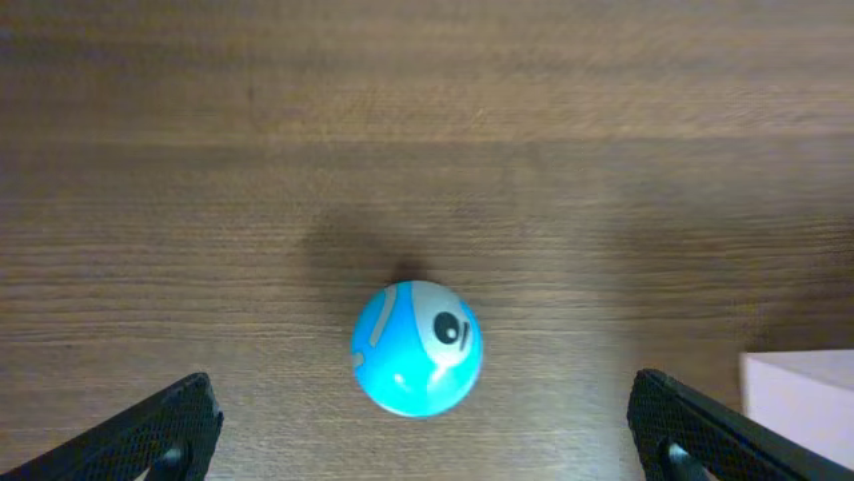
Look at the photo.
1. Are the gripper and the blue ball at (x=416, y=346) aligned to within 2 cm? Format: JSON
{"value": false}
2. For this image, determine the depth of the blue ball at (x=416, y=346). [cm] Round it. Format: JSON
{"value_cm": 18}
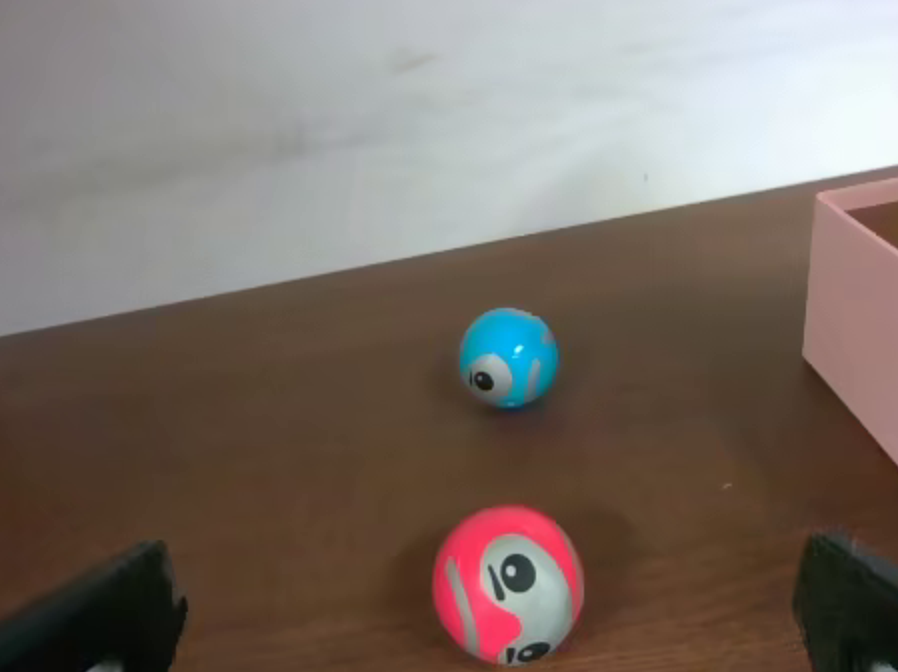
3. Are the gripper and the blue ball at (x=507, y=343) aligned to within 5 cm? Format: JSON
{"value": false}
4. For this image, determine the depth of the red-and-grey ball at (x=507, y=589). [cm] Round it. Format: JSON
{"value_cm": 23}
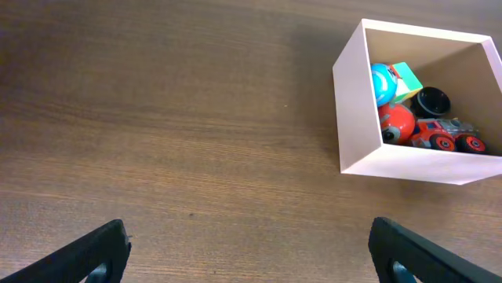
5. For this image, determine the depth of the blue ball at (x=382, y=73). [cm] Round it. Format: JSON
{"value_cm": 33}
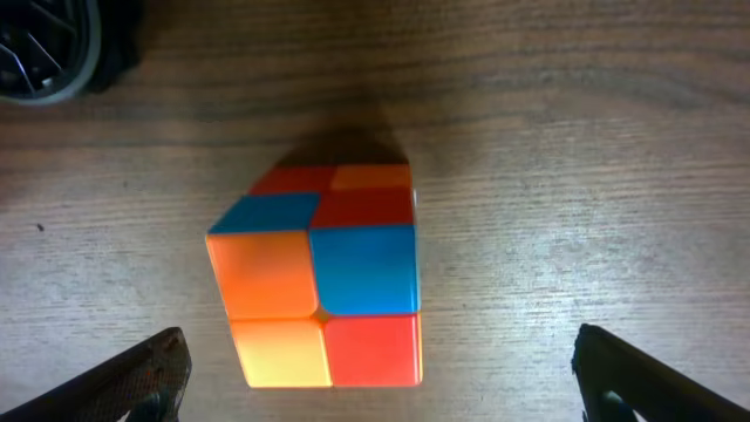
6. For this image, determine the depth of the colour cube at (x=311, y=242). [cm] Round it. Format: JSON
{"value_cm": 9}
